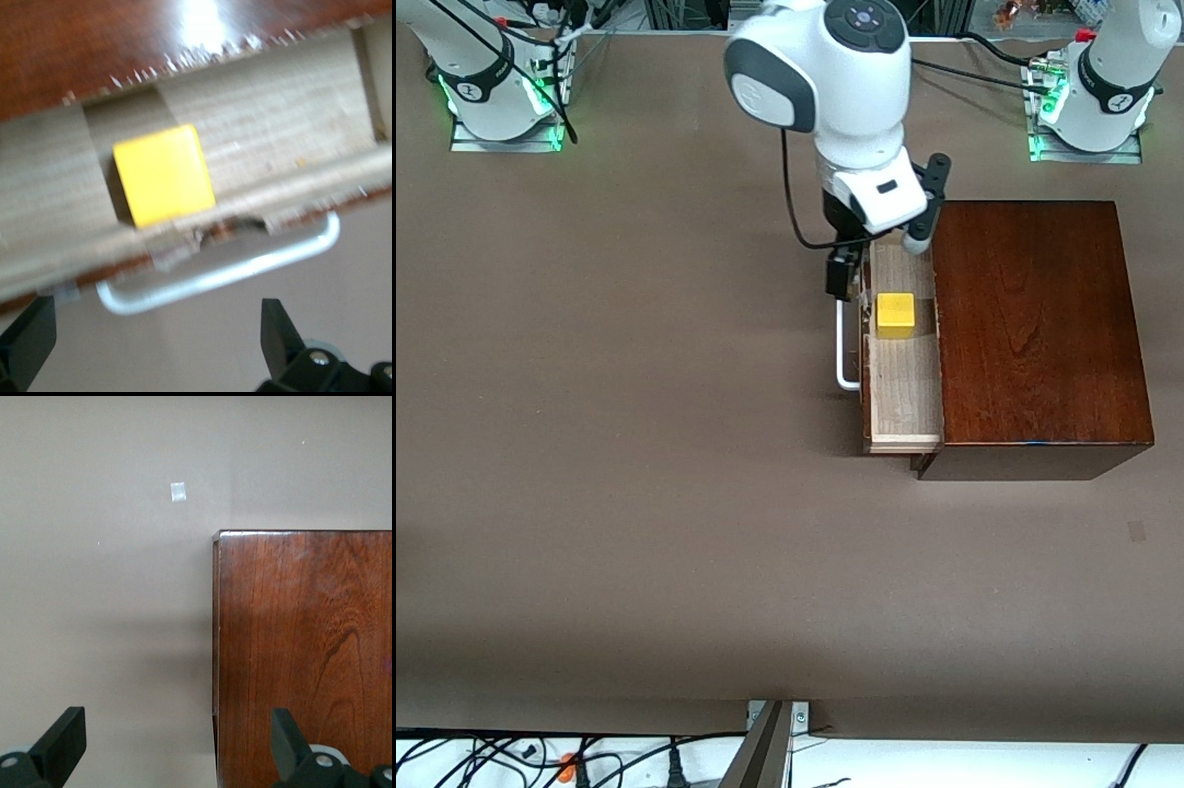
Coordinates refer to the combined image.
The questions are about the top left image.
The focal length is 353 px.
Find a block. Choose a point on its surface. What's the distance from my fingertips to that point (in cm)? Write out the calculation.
Where the fingertips would meet: at (161, 307), depth: about 16.4 cm
Block: at (162, 175), depth: about 20.7 cm
Forward = object depth - fingertip depth = 20.7 - 16.4 = 4.3 cm
Right of the fingertips: about -0.2 cm
Down from the fingertips: about -6.2 cm
Total distance = sqrt(forward^2 + right^2 + down^2) = sqrt(4.3^2 + (-0.2)^2 + (-6.2)^2) = 7.5 cm
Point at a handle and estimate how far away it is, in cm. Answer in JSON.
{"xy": [228, 264], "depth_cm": 24.0}
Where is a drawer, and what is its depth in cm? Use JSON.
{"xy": [28, 187], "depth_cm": 24.1}
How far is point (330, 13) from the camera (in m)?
0.17
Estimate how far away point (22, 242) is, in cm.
24.3
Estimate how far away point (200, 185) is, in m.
0.21
